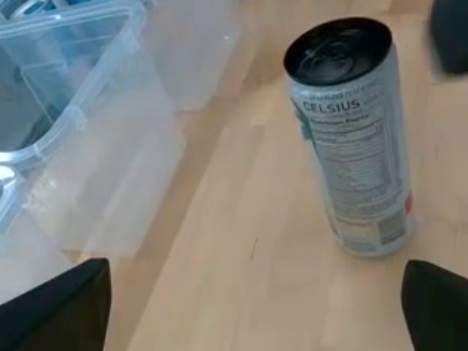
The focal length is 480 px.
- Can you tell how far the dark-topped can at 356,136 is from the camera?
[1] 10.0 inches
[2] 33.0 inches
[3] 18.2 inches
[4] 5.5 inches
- [1] 10.0 inches
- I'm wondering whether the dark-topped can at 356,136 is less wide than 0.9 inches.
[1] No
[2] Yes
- [1] No
